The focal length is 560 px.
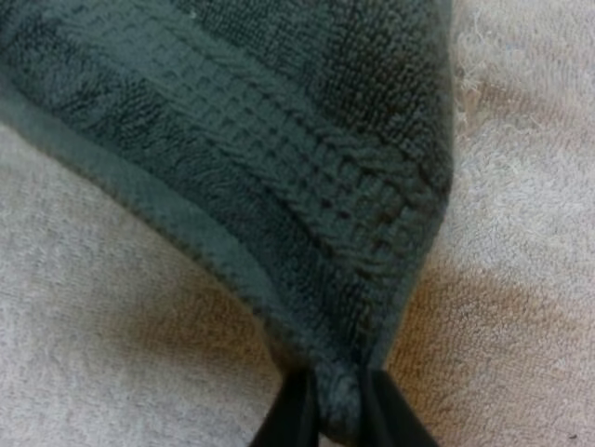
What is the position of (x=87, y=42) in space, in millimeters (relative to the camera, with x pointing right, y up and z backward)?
(-57, 50, -151)

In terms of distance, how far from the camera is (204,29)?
0.160m

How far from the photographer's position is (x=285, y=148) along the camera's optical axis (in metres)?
0.153

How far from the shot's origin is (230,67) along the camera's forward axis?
0.159m

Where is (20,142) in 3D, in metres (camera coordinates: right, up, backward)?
(-0.085, 0.027, -0.170)

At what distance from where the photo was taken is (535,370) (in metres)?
0.239

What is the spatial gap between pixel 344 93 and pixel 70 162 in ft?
0.252

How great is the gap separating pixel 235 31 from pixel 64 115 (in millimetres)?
52

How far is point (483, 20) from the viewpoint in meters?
0.216

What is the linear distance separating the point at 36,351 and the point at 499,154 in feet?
0.621

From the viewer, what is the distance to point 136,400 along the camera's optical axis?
0.216 metres

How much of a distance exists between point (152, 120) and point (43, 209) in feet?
0.238

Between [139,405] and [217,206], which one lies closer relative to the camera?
[217,206]

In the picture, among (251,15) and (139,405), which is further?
(139,405)

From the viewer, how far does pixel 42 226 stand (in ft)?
0.657

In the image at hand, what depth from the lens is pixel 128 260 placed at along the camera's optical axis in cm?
20.7

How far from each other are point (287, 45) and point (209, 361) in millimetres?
123

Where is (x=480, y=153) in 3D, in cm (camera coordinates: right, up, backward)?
(6.9, 3.1, -22.2)

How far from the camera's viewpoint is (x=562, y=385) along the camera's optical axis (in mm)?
242

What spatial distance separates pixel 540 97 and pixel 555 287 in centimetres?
7.7
